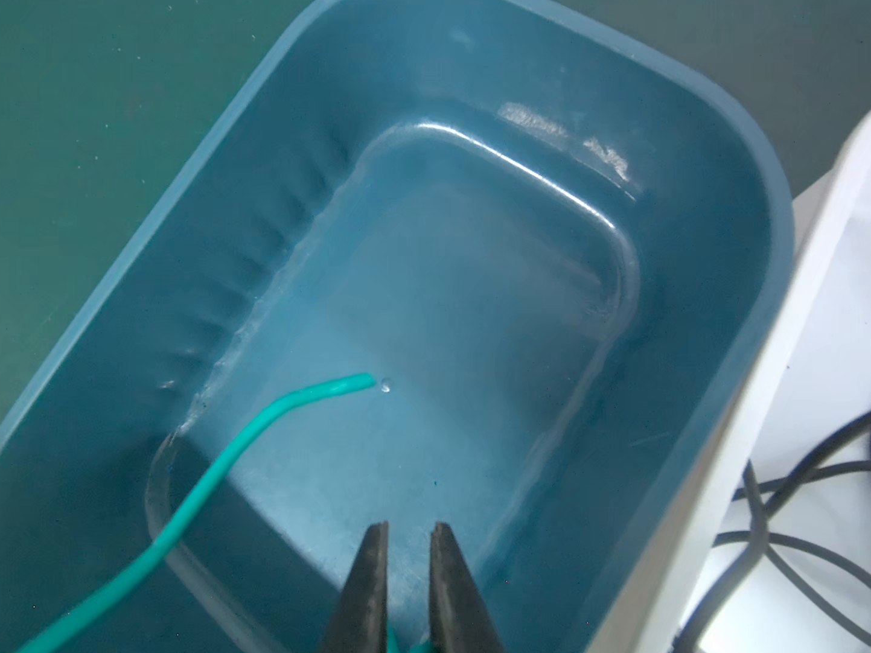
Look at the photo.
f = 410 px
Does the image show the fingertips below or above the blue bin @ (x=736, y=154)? below
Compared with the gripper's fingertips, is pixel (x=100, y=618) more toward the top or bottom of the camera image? bottom
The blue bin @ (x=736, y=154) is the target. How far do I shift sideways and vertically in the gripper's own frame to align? 92 mm to the right / 75 mm up
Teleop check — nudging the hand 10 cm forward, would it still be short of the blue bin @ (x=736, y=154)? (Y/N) N
